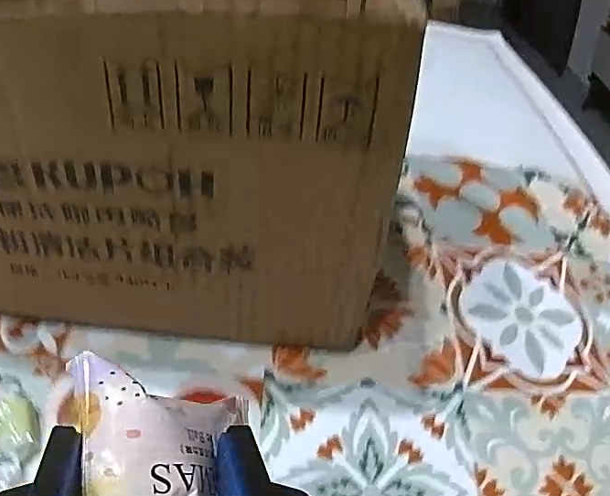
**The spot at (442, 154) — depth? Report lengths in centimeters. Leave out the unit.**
39.1

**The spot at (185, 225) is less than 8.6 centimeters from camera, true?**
no

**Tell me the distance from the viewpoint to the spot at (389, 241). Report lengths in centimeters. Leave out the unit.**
31.4

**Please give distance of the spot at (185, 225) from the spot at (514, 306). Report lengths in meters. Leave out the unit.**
0.185

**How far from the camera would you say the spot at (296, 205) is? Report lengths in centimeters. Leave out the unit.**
19.0

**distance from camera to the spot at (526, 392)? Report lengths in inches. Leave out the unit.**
9.8

